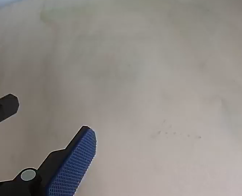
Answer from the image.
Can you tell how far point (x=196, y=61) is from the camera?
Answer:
28.8 centimetres
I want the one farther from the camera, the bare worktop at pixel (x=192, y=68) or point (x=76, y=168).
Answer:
the bare worktop at pixel (x=192, y=68)
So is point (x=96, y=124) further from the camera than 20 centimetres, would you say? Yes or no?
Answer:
yes
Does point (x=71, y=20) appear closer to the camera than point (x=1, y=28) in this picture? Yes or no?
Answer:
yes
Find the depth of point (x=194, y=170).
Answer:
22.0 centimetres
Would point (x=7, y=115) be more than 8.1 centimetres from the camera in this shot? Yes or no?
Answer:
yes
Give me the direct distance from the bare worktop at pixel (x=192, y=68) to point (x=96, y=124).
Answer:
14.9 centimetres
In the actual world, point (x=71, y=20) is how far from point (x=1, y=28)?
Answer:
31.6 centimetres
